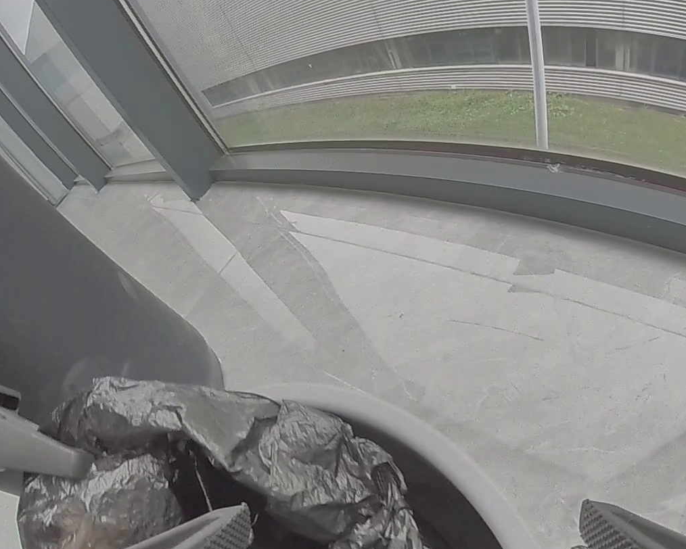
- Which is the far one, the surface at (298, 318) or the surface at (488, 353)?
- the surface at (298, 318)
- Distance of the surface at (396, 345) from the lens? Round it.
- around 17 inches
- please estimate depth for the surface at (679, 192)
Round it.
- around 13 inches
- how far away is the surface at (529, 34) from the camera in this shot
Round it.
- around 14 inches
- From where this photo was taken, how far away is the surface at (421, 31)? Round it.
- around 18 inches
- need distance the surface at (666, 403) to the surface at (679, 192)
Round it.
- around 11 inches
